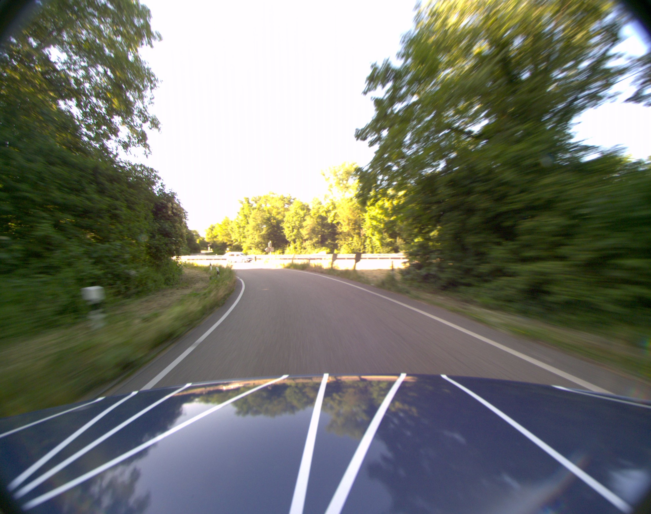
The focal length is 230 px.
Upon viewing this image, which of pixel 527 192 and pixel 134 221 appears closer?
pixel 527 192

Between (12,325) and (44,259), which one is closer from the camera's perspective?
(12,325)

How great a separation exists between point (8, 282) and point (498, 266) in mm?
12833

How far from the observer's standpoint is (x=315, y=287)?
1159 cm

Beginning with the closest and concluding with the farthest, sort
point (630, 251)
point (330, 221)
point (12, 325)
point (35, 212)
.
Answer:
point (630, 251) < point (12, 325) < point (35, 212) < point (330, 221)

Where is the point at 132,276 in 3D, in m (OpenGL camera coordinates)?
(-7.54, -0.64, -8.89)

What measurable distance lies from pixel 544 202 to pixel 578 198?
52 centimetres

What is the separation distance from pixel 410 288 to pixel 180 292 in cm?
1192

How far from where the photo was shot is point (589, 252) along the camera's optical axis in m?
4.26

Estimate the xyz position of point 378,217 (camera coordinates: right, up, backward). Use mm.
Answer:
(12712, 10338, -55791)

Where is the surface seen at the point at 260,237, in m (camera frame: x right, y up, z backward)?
(-20.05, 6.66, -69.63)

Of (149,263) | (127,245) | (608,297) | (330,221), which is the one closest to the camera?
(608,297)

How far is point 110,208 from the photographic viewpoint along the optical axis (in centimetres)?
938

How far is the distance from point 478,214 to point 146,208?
14.6 m

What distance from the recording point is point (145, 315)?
297 inches

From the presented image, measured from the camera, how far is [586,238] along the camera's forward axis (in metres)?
4.63

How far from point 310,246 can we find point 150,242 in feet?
175

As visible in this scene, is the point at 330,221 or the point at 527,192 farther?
the point at 330,221

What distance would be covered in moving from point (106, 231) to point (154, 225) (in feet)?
20.4

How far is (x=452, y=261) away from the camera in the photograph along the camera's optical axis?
7.49 meters

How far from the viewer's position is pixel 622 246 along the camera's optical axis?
152 inches

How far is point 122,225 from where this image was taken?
389 inches

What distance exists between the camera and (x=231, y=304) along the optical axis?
28.3 ft
